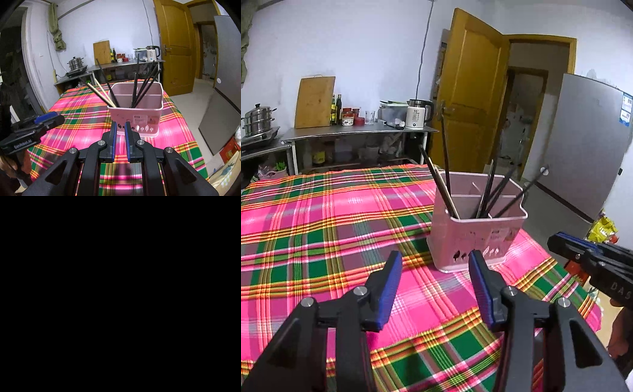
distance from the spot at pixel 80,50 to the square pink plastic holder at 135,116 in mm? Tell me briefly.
Somewhere around 1783 mm.
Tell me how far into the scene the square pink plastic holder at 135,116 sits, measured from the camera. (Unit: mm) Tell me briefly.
About 235 mm from the camera.
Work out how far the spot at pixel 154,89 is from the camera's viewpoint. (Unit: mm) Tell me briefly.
Close to 271 mm.
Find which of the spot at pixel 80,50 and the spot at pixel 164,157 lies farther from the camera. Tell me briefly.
The spot at pixel 80,50, by depth.
